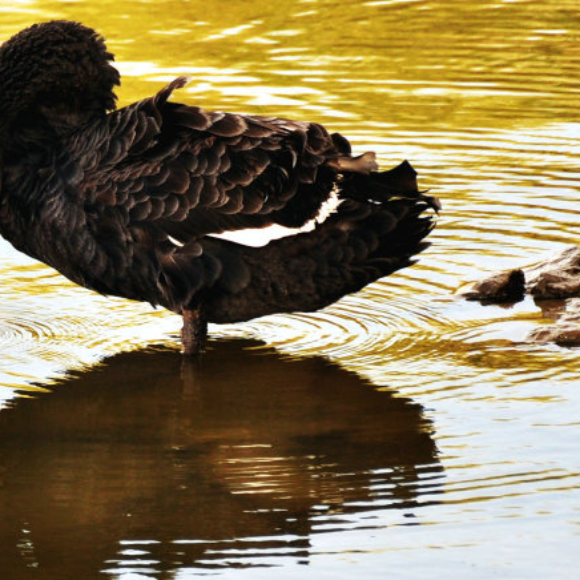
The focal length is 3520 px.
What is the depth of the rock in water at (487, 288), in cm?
1499.2
